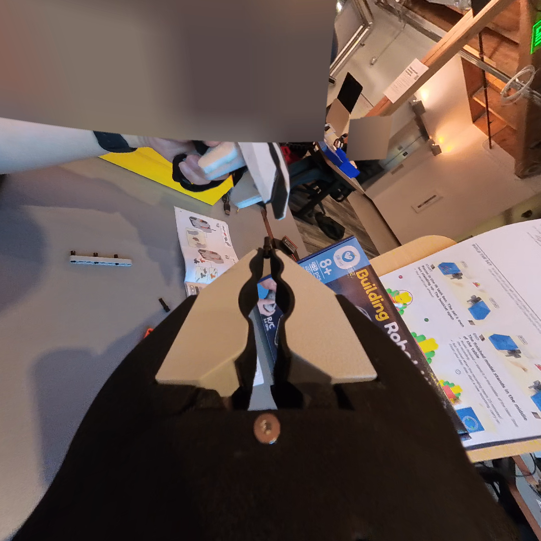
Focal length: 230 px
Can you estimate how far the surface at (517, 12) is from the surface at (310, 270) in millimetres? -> ~5456 millimeters
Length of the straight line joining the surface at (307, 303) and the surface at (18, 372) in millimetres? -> ~300 millimeters
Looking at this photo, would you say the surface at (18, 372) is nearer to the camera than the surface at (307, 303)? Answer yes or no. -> no
